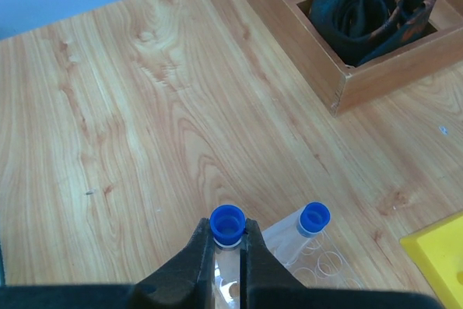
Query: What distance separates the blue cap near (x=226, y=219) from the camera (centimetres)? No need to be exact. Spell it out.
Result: thirteen centimetres
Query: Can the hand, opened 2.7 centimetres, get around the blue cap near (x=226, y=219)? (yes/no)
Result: yes
